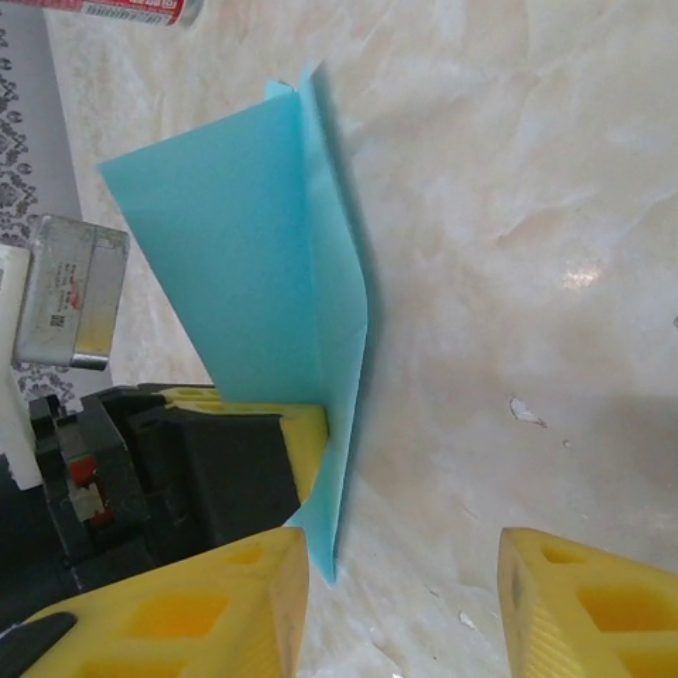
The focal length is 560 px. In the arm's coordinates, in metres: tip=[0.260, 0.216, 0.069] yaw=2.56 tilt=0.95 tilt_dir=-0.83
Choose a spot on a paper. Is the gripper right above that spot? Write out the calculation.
Paper: pixel (252, 254)
Spot straight below the gripper: (609, 460)
Error right in the image ≈ -0.124 m
Error up in the image ≈ 0.039 m
Image right, in the arm's axes = (cos(yaw), sin(yaw)) = (cos(2.56), sin(2.56)) = (-0.836, 0.549)
Image up, in the arm's axes = (-sin(yaw), cos(yaw)) = (-0.549, -0.836)
Move = error right × image right + error up × image up = -0.124 × (-0.836, 0.549) + 0.039 × (-0.549, -0.836) = (0.082, -0.101) m
New position = tip + move = (0.260, 0.216) + (0.082, -0.101) = (0.342, 0.115) m
Length of the move = √(0.082² + (-0.101)²) = 0.130 m
Lined up (within 0.02 m)? 0.130 ≥ 0.02, so no
